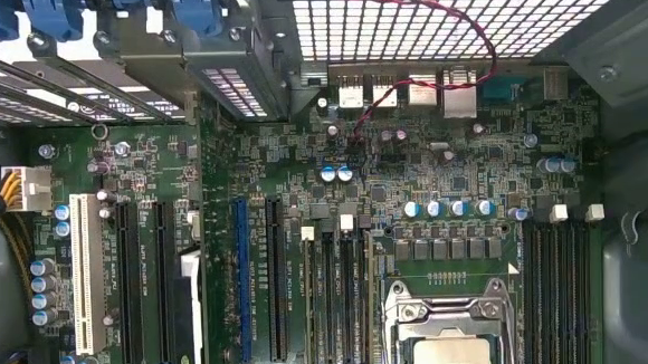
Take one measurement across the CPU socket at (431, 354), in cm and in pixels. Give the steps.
True size ≈ 7.1 cm
Edges: (388, 358), (513, 348)
Apparent size = √((513 − 388)² + (358 − 348)²) = 125 px
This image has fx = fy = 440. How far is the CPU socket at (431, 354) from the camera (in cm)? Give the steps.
Distance from the camera = focal length × true size / apparent size = 440 × 7.1 / 125 = 25.0 cm
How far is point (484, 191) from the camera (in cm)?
25.1
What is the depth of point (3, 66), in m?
0.15
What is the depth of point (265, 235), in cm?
24.6
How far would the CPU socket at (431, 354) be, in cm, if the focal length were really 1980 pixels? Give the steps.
Distance from the camera = focal length × true size / apparent size = 1980 × 7.1 / 125 = 112.5 cm
